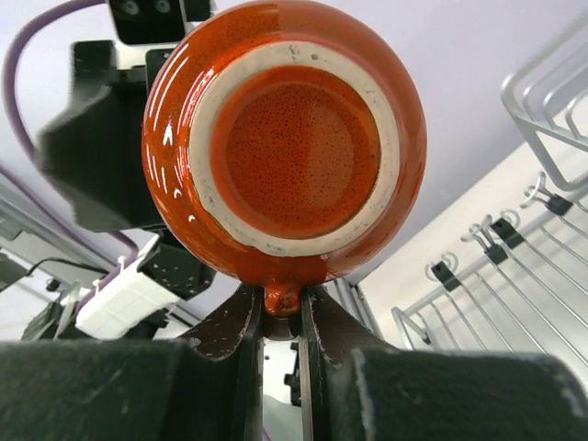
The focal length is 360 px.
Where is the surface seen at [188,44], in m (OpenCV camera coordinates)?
(-0.027, -0.045, 0.090)

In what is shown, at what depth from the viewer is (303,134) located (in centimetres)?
9.2

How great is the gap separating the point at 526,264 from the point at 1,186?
853mm

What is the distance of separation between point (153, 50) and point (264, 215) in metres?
0.155

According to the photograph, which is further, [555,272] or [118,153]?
[555,272]

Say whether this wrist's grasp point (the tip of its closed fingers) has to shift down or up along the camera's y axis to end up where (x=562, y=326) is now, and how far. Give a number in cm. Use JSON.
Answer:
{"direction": "down", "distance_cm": 9.6}

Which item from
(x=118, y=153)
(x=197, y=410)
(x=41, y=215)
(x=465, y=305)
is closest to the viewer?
(x=197, y=410)

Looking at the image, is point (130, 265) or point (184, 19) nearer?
point (184, 19)

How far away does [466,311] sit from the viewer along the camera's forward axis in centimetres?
50.2

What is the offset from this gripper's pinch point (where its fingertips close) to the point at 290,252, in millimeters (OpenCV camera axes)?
(3, -12, -52)

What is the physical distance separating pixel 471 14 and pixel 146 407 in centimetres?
71.8

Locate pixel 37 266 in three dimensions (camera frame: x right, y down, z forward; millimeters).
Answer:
(-505, 85, 700)

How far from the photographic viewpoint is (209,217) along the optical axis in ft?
0.307

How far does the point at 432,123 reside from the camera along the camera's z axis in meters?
0.650

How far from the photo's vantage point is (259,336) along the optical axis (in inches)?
3.10

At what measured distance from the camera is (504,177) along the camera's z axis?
0.604 m

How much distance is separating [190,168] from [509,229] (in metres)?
0.457

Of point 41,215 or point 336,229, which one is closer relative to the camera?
point 336,229

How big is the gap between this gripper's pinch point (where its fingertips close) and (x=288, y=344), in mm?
347

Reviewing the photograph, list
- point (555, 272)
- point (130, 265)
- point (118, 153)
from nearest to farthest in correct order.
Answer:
point (118, 153), point (130, 265), point (555, 272)

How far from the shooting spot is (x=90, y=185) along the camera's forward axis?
132 mm

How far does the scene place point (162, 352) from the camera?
0.111 ft

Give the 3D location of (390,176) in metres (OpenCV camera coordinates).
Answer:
(0.026, -0.013, 0.097)

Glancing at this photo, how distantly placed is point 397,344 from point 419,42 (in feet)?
1.606

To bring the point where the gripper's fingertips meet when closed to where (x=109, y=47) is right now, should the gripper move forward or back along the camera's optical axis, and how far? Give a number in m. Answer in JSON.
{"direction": "forward", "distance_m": 0.035}

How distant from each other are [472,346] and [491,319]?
4.4 cm

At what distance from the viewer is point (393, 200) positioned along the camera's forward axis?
4.03 inches
